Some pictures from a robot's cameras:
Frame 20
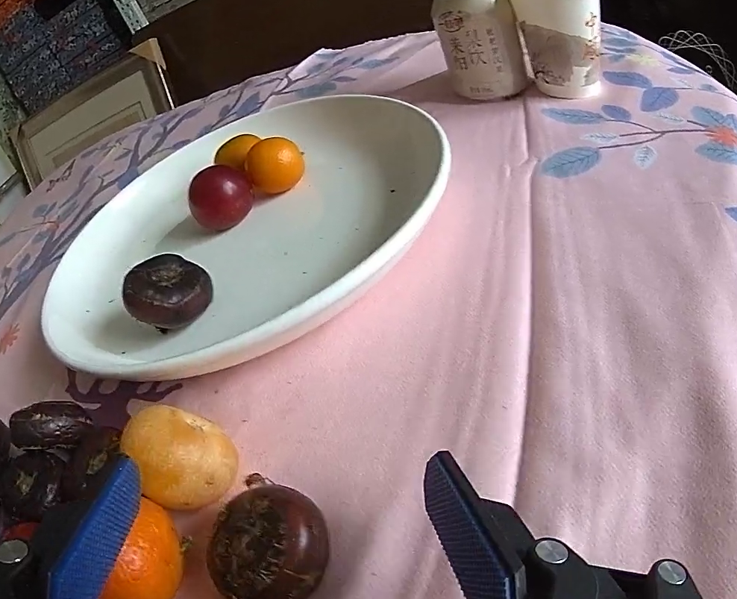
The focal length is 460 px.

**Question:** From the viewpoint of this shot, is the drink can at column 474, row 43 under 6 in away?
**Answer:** Nope

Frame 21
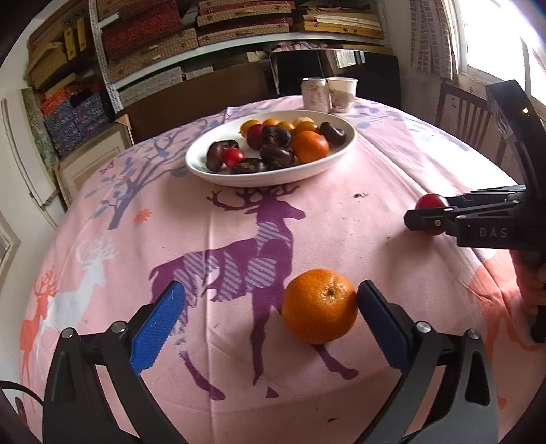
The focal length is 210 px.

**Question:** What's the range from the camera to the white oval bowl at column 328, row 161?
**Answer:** 8.2 in

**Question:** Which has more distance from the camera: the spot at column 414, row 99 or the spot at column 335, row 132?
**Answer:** The spot at column 414, row 99

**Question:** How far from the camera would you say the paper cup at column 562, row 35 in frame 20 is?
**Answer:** 10.3 in

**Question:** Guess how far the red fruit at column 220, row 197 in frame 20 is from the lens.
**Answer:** 10.1 in

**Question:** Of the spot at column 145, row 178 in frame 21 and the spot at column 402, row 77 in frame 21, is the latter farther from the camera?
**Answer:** Yep

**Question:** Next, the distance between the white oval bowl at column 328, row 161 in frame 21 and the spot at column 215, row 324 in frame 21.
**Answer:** 7.3 in

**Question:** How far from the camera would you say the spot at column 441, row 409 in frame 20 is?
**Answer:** 6.2 in

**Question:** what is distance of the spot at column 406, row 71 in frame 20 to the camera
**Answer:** 16.4 in

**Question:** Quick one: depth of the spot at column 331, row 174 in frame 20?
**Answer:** 11.3 in

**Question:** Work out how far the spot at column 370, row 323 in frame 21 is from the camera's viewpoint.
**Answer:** 3.5 in

